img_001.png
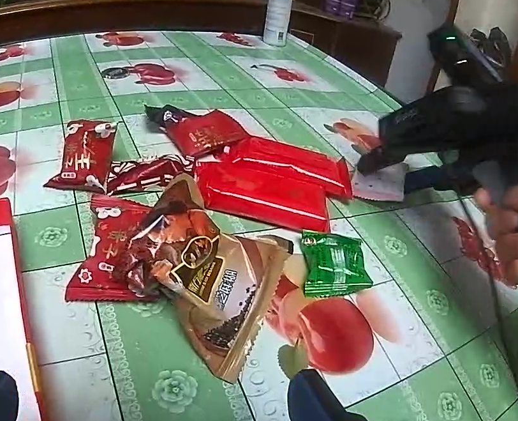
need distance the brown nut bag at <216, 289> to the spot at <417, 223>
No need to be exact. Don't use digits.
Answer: twenty-three centimetres
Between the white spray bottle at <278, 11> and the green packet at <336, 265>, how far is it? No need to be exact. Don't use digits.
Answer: sixty centimetres
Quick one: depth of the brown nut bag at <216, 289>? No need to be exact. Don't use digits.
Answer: nineteen centimetres
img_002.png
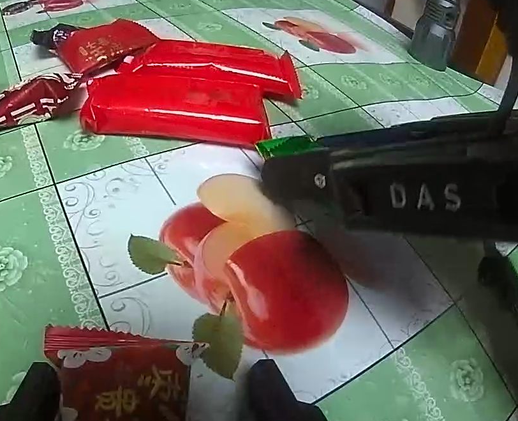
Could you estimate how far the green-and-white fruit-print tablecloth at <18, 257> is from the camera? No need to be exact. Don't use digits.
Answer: thirteen centimetres
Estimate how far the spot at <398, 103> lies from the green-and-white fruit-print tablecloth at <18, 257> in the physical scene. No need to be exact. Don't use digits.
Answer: twenty-eight centimetres
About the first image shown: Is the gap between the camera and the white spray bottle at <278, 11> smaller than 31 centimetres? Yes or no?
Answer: no
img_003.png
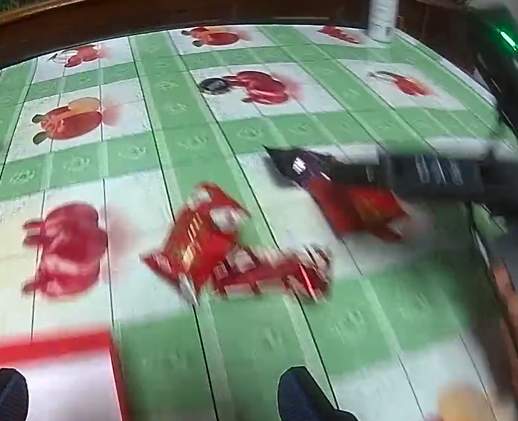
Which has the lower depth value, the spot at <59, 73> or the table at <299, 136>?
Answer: the table at <299, 136>
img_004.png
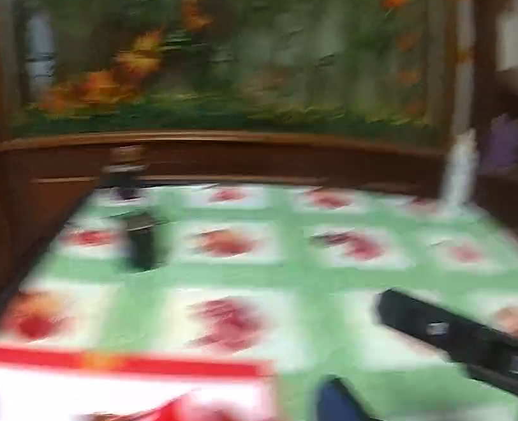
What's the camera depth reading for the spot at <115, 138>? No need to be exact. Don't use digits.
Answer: one hundred thirty centimetres
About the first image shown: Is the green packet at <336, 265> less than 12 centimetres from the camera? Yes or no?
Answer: no
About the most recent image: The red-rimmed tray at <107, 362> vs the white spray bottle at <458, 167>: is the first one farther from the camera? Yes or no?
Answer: no
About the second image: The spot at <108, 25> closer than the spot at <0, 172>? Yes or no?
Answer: no
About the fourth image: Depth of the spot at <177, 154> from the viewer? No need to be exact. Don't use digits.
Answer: one hundred thirty-six centimetres
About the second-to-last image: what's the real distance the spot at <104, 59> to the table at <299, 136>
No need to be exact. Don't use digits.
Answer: thirty-one centimetres
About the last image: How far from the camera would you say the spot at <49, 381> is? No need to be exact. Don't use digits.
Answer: twenty-six centimetres
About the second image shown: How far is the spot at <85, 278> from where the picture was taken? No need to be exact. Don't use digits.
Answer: thirteen centimetres
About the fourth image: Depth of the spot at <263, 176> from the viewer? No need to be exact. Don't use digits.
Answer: one hundred forty-four centimetres
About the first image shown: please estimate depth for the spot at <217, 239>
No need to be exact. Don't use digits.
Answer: twenty-one centimetres
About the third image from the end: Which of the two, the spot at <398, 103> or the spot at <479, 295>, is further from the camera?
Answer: the spot at <398, 103>
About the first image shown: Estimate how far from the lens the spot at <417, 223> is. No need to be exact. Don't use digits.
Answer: thirty-four centimetres
